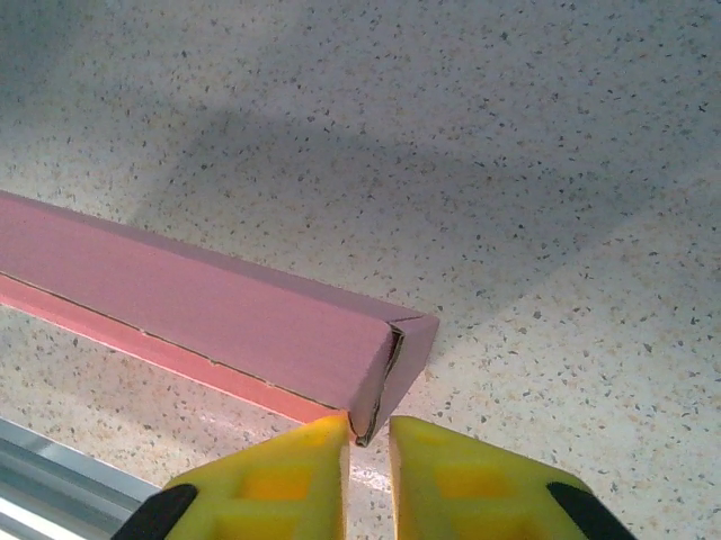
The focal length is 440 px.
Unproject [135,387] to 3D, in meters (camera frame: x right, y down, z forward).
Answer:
(-0.136, 0.068, 0.262)

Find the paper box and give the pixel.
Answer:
(203, 303)

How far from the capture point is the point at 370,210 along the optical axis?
0.237 meters

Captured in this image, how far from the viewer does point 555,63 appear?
0.721 feet

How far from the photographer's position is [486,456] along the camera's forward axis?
71 millimetres

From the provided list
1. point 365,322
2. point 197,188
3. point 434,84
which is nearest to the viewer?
point 365,322

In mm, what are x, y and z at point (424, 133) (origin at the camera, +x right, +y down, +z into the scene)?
(33, -75, 233)

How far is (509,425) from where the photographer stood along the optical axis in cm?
21.3

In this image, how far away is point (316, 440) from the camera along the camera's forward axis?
0.078 m

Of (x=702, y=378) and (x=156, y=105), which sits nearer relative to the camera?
(x=702, y=378)

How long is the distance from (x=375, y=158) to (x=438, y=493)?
200mm

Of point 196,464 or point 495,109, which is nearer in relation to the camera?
point 495,109

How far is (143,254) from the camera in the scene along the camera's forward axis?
0.131 metres

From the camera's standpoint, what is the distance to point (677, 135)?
0.672ft

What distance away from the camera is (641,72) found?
0.210 m

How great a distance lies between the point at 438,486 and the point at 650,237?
19.4cm

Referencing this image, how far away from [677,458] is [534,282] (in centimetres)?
9.9

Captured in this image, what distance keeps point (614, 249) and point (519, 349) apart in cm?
6.5
